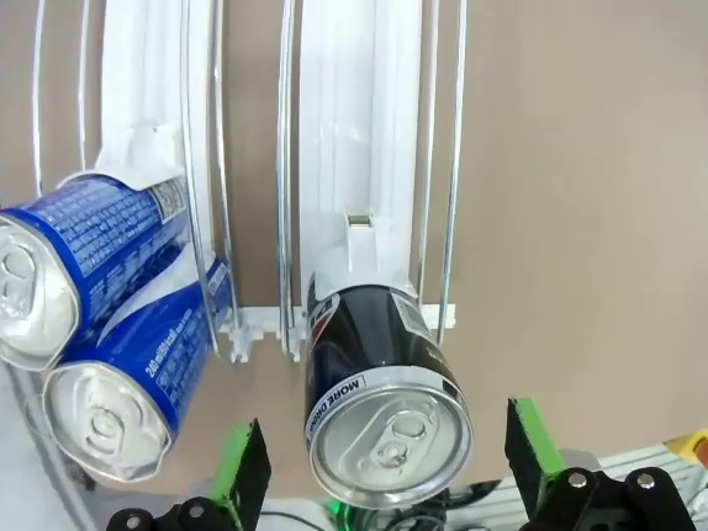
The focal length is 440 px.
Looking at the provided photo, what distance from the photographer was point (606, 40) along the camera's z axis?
0.23 metres

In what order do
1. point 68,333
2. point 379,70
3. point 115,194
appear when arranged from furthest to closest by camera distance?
point 379,70 > point 115,194 > point 68,333

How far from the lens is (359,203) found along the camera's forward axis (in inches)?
9.87

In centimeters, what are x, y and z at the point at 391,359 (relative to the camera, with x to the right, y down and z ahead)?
(1.2, 3.0, 13.8)

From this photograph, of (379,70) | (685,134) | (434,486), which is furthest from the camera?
(685,134)

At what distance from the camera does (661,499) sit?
0.08 m

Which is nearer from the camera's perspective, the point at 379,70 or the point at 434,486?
the point at 434,486

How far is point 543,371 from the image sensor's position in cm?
30.6

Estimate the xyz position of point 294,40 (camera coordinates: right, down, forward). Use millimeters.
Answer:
(-33, -123, 222)

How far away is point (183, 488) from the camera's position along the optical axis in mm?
315

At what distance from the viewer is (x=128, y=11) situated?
203mm

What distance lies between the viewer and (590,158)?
0.26 meters

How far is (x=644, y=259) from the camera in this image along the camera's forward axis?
28.4 centimetres

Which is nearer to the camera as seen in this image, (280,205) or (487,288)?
(280,205)

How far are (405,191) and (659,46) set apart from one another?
214mm

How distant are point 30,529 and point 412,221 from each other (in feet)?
6.00

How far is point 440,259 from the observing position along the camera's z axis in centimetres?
27.2

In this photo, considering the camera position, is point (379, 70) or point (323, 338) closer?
point (323, 338)

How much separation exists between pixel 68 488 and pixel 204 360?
184.0 cm

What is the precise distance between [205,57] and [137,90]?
0.04 m

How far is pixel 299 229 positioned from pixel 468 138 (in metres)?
0.11

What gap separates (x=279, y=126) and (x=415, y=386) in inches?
6.60

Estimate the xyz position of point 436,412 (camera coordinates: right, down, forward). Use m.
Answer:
(0.025, 0.045, 0.129)
